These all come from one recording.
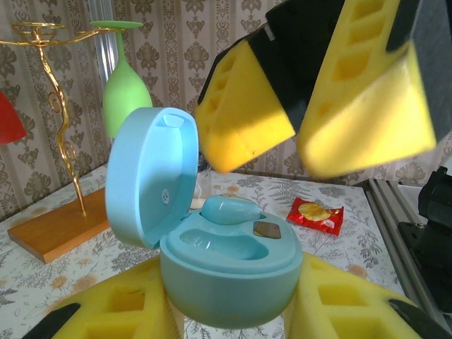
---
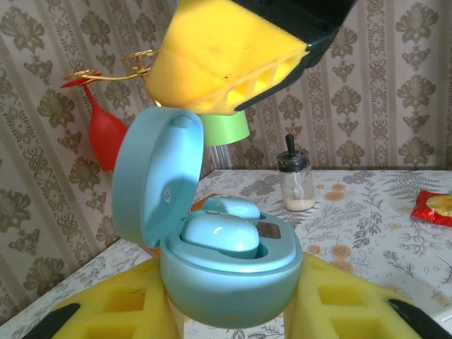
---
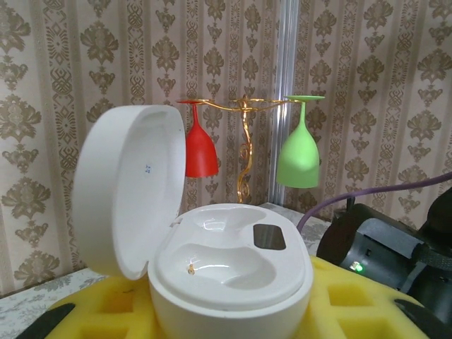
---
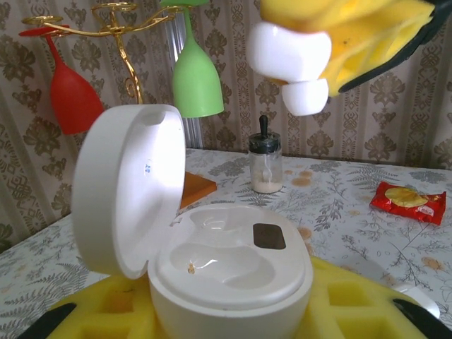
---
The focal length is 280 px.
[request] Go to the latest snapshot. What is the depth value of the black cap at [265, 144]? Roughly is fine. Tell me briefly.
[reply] About 51 cm from the camera.
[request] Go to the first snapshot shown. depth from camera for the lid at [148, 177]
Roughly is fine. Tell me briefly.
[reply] About 8 cm from the camera.
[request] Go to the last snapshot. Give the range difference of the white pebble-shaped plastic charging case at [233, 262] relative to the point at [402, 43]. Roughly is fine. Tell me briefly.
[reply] Just about -3 cm.
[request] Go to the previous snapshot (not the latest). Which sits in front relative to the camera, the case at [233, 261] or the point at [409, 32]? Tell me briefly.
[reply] The case at [233, 261] is in front.
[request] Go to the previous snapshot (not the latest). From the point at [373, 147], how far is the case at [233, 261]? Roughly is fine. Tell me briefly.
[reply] Estimated: 79 cm.
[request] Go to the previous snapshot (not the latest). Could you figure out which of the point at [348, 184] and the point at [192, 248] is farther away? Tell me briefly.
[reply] The more distant is the point at [348, 184].
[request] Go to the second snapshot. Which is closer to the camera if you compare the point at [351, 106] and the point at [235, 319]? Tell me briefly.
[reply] The point at [235, 319] is closer to the camera.
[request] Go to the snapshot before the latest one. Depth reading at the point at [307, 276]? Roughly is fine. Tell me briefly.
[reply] Looks like 6 cm.
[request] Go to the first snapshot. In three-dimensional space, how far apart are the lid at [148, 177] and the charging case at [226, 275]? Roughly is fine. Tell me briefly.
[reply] The distance is about 4 cm.
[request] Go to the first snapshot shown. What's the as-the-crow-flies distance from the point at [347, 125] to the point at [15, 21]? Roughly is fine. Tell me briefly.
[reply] About 70 cm.
